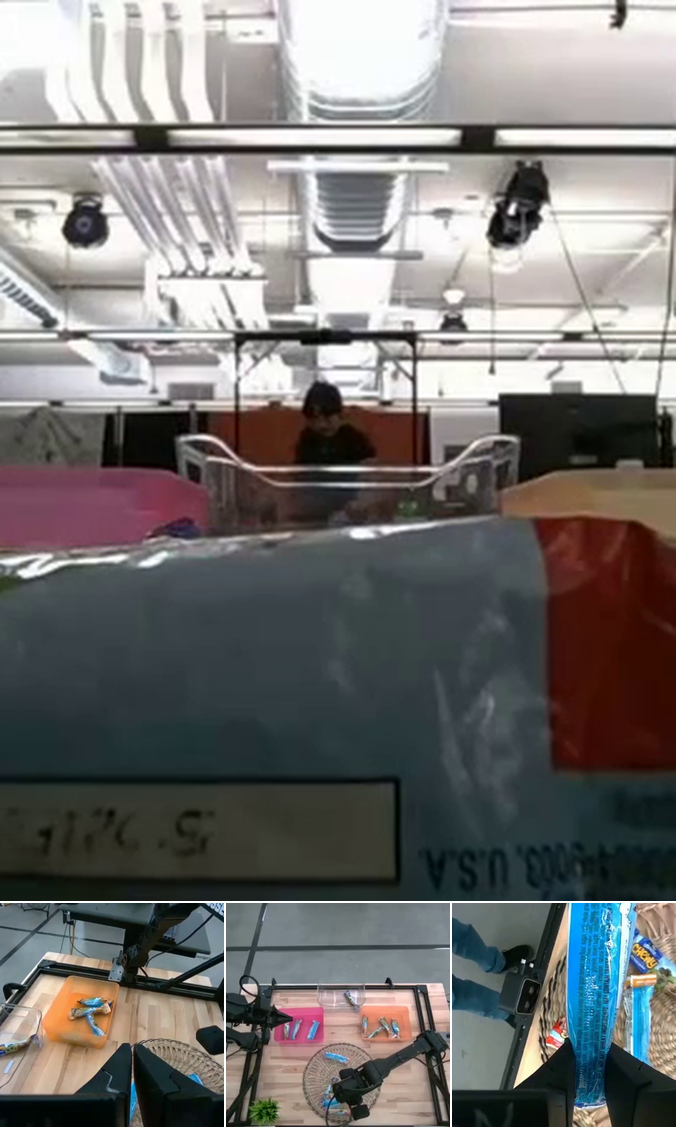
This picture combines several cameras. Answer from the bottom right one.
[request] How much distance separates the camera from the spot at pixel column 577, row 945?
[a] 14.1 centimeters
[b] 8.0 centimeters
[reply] b
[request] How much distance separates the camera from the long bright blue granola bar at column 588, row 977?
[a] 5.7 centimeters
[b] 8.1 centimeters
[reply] b
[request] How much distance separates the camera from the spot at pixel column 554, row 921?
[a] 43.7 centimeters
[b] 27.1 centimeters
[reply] b
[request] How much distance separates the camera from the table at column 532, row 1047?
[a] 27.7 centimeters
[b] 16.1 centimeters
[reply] a
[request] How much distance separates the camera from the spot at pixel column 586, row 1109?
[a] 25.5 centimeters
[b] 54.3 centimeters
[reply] a
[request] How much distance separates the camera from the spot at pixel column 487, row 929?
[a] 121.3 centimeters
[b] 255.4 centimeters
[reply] a
